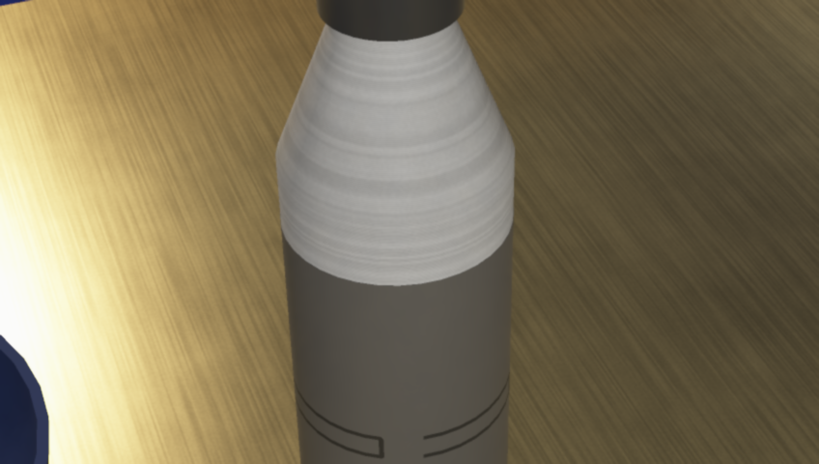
A straight line from the surface at x=355, y=384 to the surface at x=370, y=393 would be 0.4 cm long.
Relative to the camera, the surface at x=294, y=88 sits at a depth of 58.6 cm.
The actual distance between the surface at x=294, y=88 and the surface at x=296, y=146 is close to 24.4 cm.
The photo places the surface at x=370, y=393 at a depth of 36.7 cm.
From the surface at x=552, y=315 to the surface at x=438, y=173 it is 15.9 cm.
The camera depth at the surface at x=437, y=230 is 34.0 cm.
